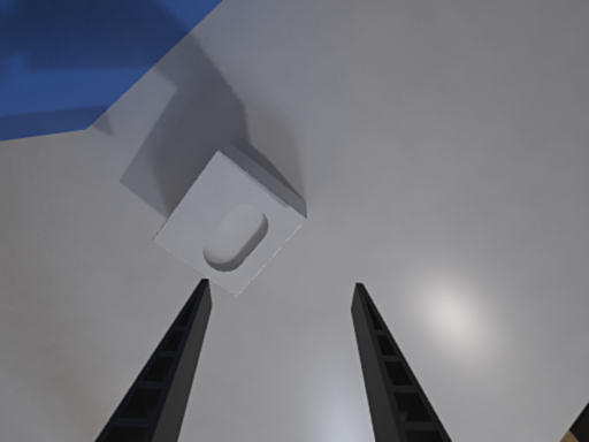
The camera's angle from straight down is 21°.
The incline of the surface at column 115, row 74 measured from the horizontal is 90°.
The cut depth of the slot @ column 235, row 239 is 0.4 centimeters.
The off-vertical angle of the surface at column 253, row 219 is 90°.
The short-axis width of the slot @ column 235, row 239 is 2.3 centimeters.
